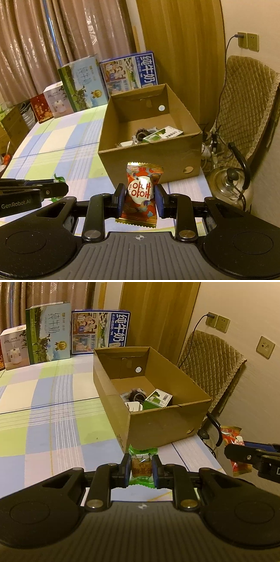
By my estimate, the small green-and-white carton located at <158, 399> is 17 inches from the camera.
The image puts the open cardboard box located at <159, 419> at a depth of 12 inches.
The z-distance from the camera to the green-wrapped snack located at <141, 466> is 5 inches.
